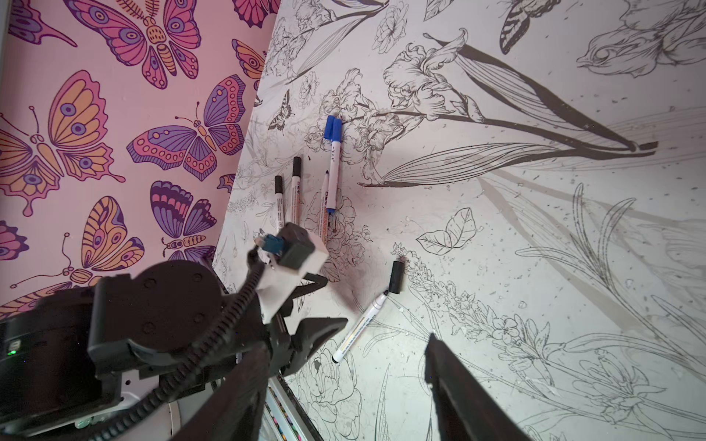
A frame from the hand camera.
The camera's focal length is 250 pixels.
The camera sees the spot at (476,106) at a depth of 264 millimetres.
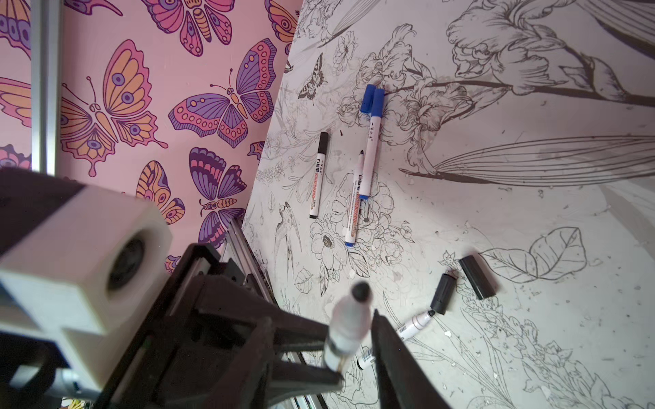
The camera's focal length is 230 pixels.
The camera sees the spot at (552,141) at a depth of 180 millimetres.
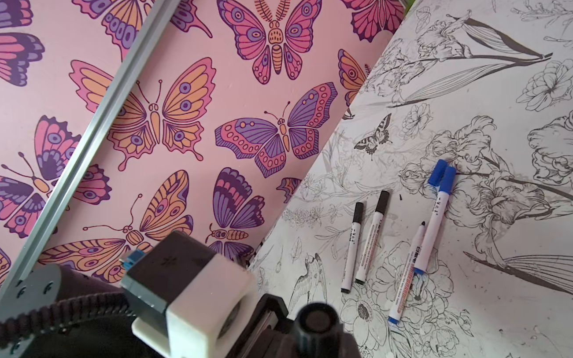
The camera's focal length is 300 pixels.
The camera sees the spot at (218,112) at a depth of 650 millimetres.
